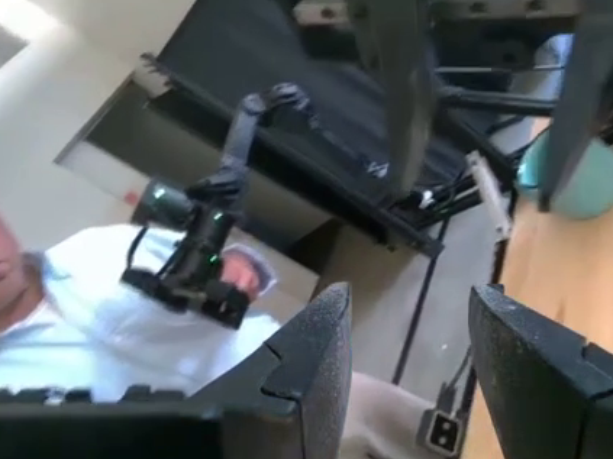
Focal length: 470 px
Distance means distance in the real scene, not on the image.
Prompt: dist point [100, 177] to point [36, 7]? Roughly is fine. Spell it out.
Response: Five feet

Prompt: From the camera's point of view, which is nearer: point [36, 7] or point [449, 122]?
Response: Point [449, 122]

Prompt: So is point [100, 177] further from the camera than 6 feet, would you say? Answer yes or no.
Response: Yes

